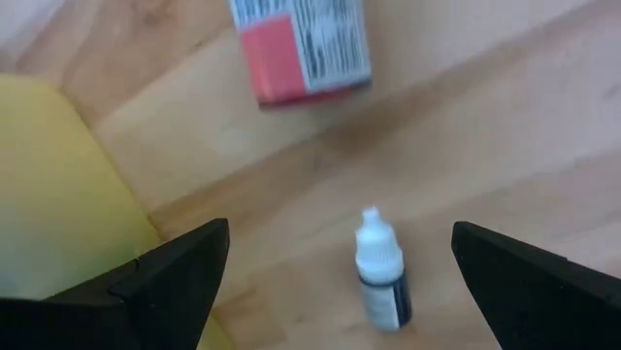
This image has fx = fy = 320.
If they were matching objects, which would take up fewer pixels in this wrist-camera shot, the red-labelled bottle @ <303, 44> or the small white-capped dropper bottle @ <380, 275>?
the small white-capped dropper bottle
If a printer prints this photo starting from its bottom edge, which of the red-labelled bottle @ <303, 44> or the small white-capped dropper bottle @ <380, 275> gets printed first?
the small white-capped dropper bottle
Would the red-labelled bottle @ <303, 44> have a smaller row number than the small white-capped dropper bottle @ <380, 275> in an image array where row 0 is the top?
yes
